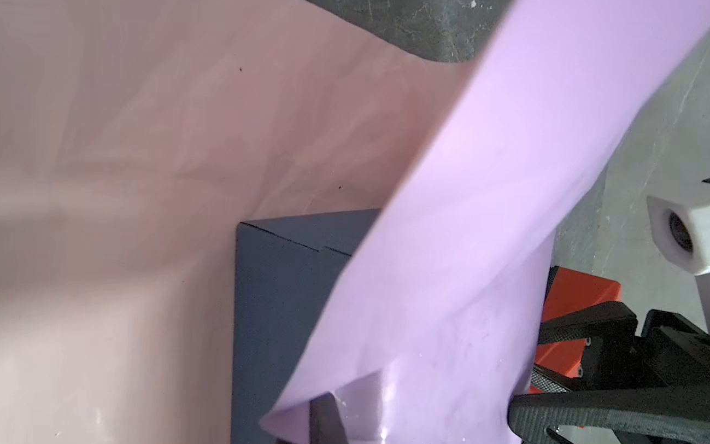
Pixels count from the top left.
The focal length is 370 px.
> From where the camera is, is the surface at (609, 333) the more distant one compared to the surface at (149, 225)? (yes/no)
yes
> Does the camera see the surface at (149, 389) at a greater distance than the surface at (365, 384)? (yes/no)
yes
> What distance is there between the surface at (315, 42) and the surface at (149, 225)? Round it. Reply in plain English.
The surface at (315, 42) and the surface at (149, 225) sit about 10 centimetres from each other.
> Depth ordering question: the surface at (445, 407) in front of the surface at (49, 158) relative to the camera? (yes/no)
no
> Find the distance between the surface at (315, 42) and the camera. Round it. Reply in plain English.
The depth of the surface at (315, 42) is 16 centimetres.
